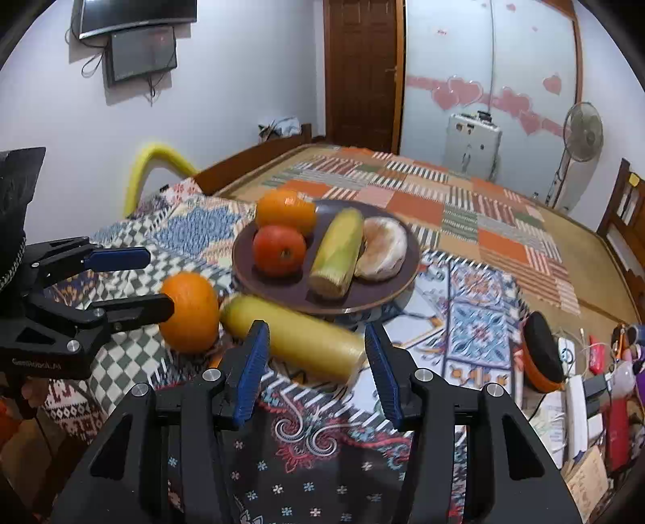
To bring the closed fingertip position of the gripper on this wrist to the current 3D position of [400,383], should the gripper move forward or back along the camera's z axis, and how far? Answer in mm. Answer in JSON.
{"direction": "back", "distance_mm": 55}

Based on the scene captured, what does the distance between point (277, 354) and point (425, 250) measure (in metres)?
0.213

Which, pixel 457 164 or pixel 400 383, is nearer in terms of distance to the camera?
pixel 400 383

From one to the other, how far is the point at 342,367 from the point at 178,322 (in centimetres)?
10.9

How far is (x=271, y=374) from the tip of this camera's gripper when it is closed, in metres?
0.068

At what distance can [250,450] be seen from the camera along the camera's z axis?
0.408 ft

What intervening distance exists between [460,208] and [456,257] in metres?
0.624

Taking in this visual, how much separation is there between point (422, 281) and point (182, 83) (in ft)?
5.208

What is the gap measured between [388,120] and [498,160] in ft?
4.023

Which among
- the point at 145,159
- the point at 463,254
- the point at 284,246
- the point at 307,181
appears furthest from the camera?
the point at 145,159

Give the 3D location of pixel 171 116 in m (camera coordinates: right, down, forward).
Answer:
(-0.813, -0.856, 1.043)

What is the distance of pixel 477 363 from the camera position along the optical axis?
16.6 cm

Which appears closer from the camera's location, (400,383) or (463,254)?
(400,383)

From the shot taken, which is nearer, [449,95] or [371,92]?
[449,95]

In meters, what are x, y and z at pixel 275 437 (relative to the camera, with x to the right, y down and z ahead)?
(-0.026, 0.109, 0.133)

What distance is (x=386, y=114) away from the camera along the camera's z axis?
2.150 metres

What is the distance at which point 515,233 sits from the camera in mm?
648

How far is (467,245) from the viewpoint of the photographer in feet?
1.949

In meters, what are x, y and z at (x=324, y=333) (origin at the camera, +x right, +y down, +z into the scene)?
(0.006, 0.043, 0.159)

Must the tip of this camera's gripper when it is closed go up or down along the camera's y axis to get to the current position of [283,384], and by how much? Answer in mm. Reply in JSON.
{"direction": "down", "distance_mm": 47}

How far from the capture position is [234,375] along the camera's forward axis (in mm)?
77

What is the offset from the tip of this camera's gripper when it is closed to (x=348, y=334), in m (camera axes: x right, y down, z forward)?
(0.021, 0.008, 0.032)

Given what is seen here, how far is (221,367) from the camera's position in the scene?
8.1cm

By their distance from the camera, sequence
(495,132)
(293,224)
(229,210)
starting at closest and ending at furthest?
(293,224)
(229,210)
(495,132)

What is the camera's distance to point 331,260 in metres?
0.201

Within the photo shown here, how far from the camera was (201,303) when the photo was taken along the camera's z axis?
6.02 inches

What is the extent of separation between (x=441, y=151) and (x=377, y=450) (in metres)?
2.109
